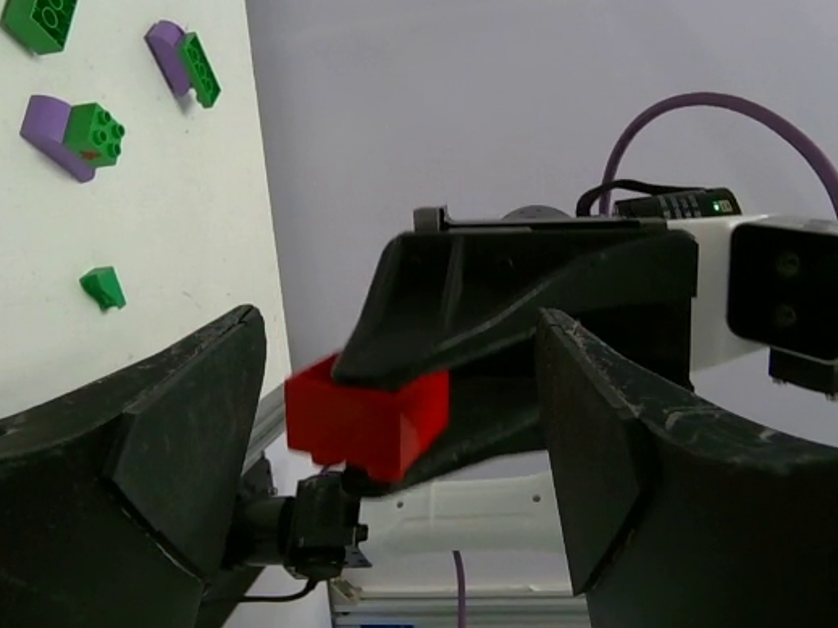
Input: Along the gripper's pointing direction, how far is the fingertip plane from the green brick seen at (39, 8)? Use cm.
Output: Estimated 29.9 centimeters.
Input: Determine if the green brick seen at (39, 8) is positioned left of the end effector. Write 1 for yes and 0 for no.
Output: 1
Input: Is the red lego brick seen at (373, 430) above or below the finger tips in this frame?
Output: The red lego brick seen at (373, 430) appears below the finger tips in the frame.
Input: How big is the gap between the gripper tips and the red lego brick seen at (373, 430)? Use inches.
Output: It's 1.1 inches.
